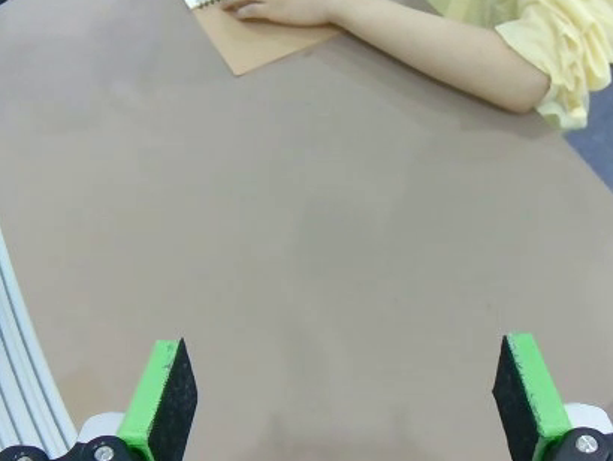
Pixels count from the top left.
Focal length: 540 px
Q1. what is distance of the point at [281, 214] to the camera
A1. 53.4 cm.

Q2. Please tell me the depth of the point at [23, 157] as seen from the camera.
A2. Estimated at 57.1 cm.

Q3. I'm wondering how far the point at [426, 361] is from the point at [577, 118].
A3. 36.6 cm or so.

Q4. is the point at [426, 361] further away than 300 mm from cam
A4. Yes.

